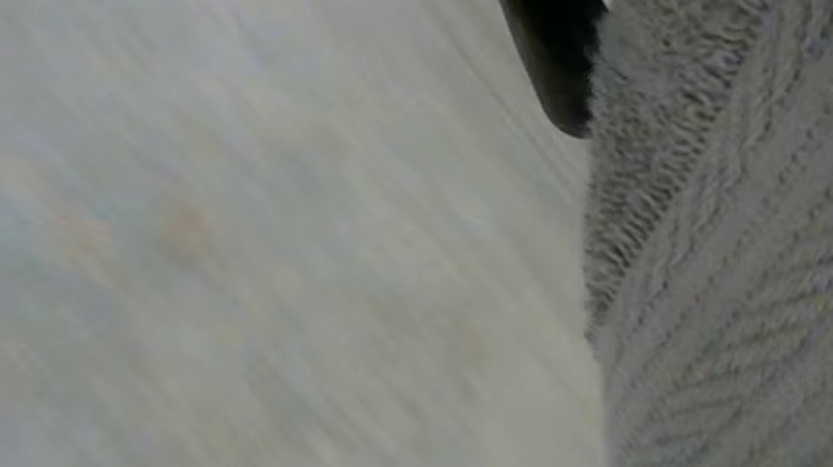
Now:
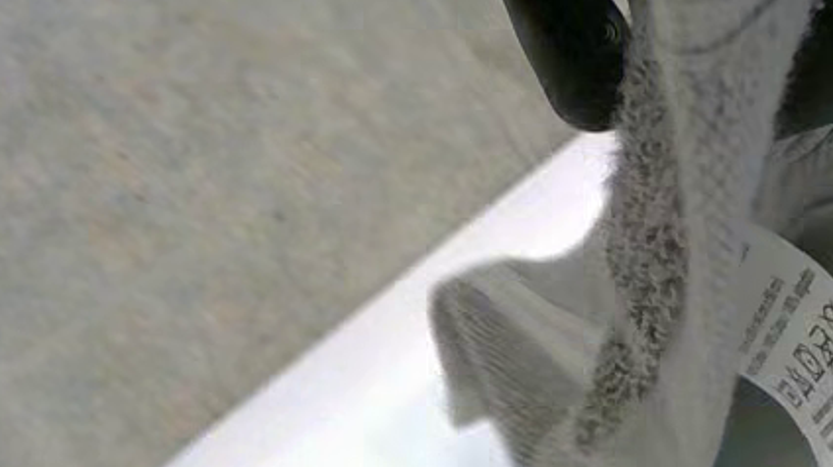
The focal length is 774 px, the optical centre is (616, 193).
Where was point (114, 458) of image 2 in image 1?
out of view
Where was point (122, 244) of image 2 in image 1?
out of view
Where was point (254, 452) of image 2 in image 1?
out of view
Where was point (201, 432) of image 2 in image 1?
out of view
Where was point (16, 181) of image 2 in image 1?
out of view
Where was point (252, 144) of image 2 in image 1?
[475, 450]
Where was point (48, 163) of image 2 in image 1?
out of view
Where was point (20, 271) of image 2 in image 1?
out of view
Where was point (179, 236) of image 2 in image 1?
out of view
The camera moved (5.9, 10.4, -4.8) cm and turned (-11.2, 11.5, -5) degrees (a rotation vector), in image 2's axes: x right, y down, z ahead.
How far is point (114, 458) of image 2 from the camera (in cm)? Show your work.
In image 1: out of view, so can't triangulate
Depth ~ 56.4 cm
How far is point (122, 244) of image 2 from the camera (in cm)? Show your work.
In image 1: out of view, so can't triangulate
Depth ~ 56.4 cm
